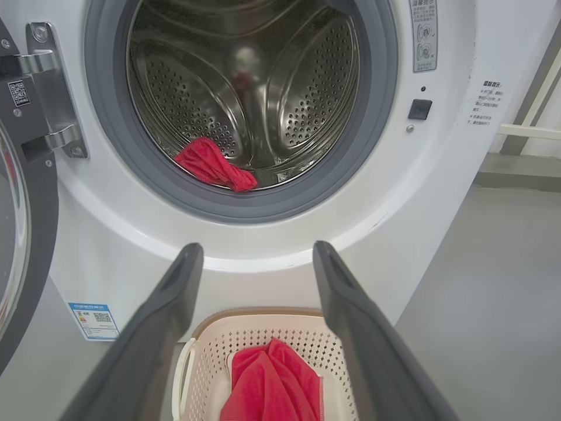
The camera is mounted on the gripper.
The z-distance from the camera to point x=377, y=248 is 407 mm.
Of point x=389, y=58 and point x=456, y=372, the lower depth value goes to point x=389, y=58.
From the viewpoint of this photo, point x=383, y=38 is 273 mm away.
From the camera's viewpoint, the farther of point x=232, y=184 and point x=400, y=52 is point x=232, y=184.
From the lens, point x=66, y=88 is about 265 mm away.
